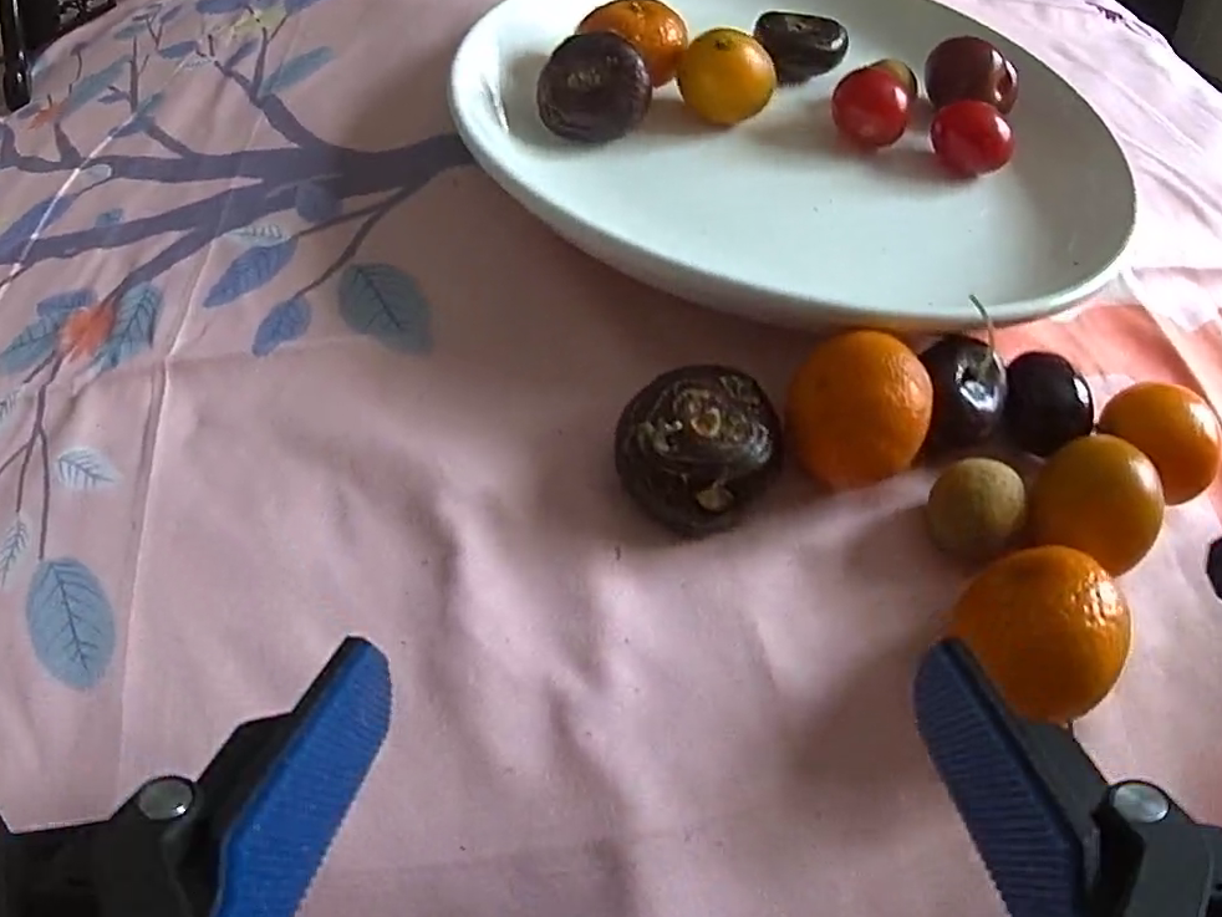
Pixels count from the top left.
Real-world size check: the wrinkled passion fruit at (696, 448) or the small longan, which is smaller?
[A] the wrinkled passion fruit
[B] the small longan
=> B
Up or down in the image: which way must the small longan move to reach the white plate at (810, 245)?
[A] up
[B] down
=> A
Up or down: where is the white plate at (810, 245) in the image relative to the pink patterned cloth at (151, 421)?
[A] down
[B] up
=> B
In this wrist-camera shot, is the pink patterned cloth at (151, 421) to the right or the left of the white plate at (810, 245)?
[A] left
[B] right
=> A
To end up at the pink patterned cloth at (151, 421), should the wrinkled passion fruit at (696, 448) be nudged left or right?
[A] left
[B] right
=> A
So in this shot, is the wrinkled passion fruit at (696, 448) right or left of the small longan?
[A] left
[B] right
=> A
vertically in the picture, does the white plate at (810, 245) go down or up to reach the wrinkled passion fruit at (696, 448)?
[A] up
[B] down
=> B
